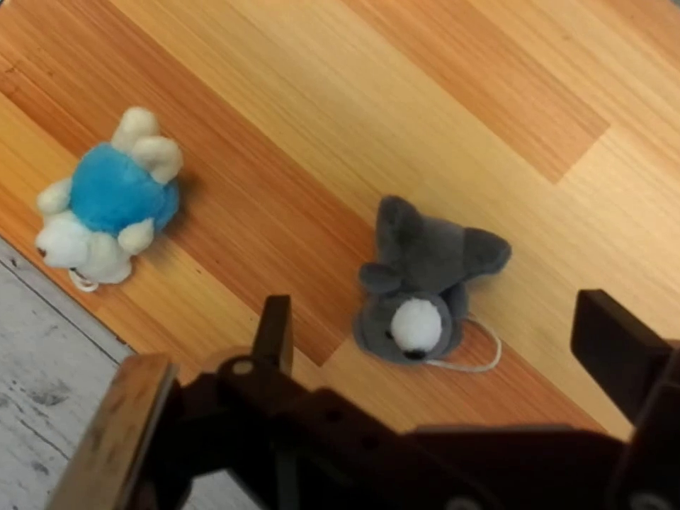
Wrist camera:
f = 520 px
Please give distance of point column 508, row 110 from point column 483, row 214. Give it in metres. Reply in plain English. The estimated distance from point column 483, row 214 to point column 508, row 110 is 0.043 metres.
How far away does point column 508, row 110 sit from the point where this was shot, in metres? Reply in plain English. The range from the camera to point column 508, row 110 is 0.210 metres.
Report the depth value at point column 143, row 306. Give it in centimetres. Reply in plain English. Point column 143, row 306 lies at roughly 23.7 centimetres from the camera.
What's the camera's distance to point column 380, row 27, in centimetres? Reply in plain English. The camera sees point column 380, row 27 at a depth of 21.3 centimetres.
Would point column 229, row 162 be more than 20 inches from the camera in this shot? No
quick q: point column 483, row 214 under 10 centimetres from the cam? No
